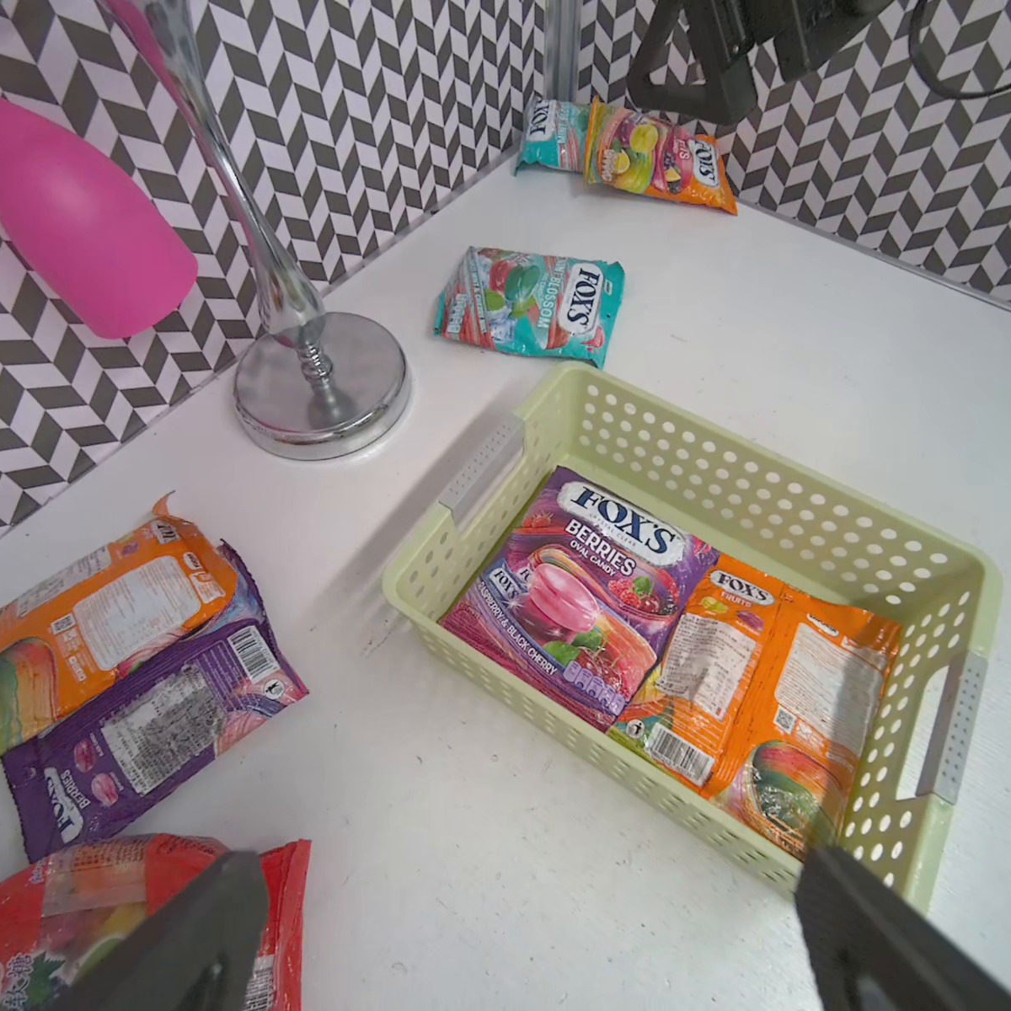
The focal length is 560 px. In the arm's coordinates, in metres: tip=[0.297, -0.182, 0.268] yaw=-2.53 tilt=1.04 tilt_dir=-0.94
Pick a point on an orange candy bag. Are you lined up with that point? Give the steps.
Orange candy bag: pixel (148, 587)
Where the gripper would land if lowered vertically: (515, 904)
Error right in the picture: about -0.227 m
Error up in the picture: about 0.158 m
Picture right, in the arm's axes = (cos(yaw), sin(yaw)) = (cos(-2.53), sin(-2.53)) = (-0.819, -0.574)
Picture up, in the arm's axes = (-sin(yaw), cos(yaw)) = (0.574, -0.819)
Move = error right * picture right + error up * picture up = -0.227 * (-0.819, -0.574) + 0.158 * (0.574, -0.819) = (0.277, 0.001) m
New position = tip + move = (0.297, -0.182) + (0.277, 0.001) = (0.574, -0.181) m
Length of the move = sqrt(0.277^2 + 0.001^2) = 0.277 m
Lined up (within 0.02 m)? 0.277 >= 0.02, so no
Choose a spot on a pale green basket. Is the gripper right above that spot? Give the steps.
Pale green basket: pixel (761, 507)
Where the gripper would land if lowered vertically: (515, 904)
Error right in the picture: about 0.168 m
Error up in the picture: about 0.210 m
Picture right, in the arm's axes = (cos(yaw), sin(yaw)) = (cos(-2.53), sin(-2.53)) = (-0.819, -0.574)
Picture up, in the arm's axes = (-sin(yaw), cos(yaw)) = (0.574, -0.819)
Move = error right * picture right + error up * picture up = 0.168 * (-0.819, -0.574) + 0.210 * (0.574, -0.819) = (-0.017, -0.268) m
New position = tip + move = (0.297, -0.182) + (-0.017, -0.268) = (0.280, -0.450) m
Length of the move = sqrt((-0.017)^2 + (-0.268)^2) = 0.269 m
Lined up (within 0.02 m)? 0.269 >= 0.02, so no
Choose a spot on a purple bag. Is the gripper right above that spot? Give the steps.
Purple bag: pixel (87, 777)
Where the gripper would land if lowered vertically: (515, 904)
Error right in the picture: about -0.247 m
Error up in the picture: about 0.059 m
Picture right, in the arm's axes = (cos(yaw), sin(yaw)) = (cos(-2.53), sin(-2.53)) = (-0.819, -0.574)
Picture up, in the arm's axes = (-sin(yaw), cos(yaw)) = (0.574, -0.819)
Move = error right * picture right + error up * picture up = -0.247 * (-0.819, -0.574) + 0.059 * (0.574, -0.819) = (0.236, 0.093) m
New position = tip + move = (0.297, -0.182) + (0.236, 0.093) = (0.533, -0.089) m
Length of the move = sqrt(0.236^2 + 0.093^2) = 0.254 m
Lined up (within 0.02 m)? 0.254 >= 0.02, so no
